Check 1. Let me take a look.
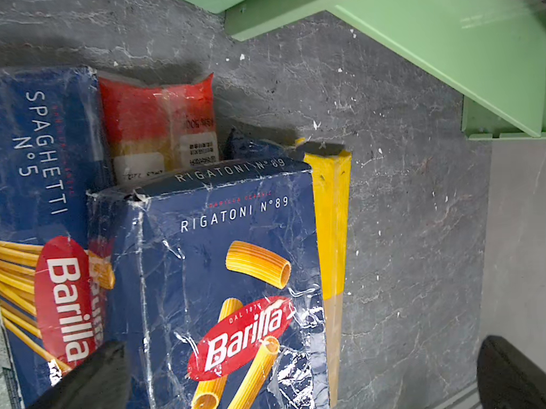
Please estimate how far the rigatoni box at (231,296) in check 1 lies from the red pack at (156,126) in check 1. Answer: 4.9 inches.
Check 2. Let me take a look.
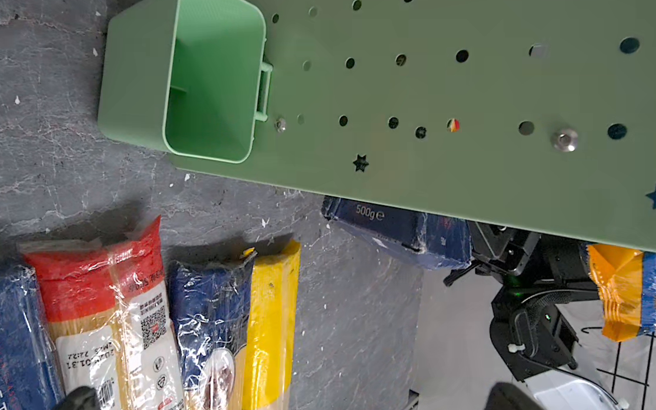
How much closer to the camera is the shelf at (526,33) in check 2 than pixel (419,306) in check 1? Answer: 15.7 inches.
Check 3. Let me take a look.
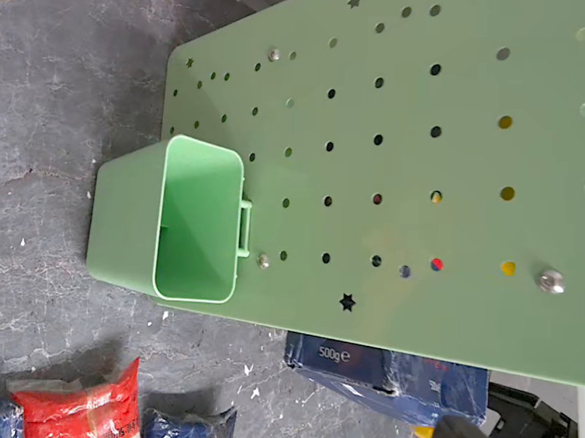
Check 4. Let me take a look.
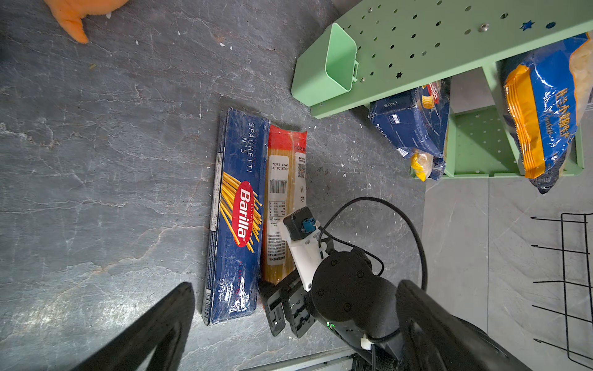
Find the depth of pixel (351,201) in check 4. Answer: 19.0 inches.
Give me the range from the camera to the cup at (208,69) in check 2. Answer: 10.3 inches.
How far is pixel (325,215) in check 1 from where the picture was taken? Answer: 15.0 inches.
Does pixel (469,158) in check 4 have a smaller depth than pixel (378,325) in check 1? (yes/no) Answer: No.
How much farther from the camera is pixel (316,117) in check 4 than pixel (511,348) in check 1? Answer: 12.9 inches.
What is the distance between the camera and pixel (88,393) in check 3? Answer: 12.3 inches.
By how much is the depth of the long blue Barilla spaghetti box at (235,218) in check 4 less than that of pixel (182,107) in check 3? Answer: 3.6 inches.
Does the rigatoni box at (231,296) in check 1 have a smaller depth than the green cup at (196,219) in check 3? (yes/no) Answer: Yes.
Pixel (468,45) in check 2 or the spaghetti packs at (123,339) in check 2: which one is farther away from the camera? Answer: The spaghetti packs at (123,339) in check 2.
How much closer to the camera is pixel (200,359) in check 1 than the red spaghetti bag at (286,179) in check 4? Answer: 4.5 inches.
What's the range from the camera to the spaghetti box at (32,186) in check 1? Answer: 8.6 inches.
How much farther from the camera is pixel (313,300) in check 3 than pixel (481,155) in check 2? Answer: 4.1 inches.
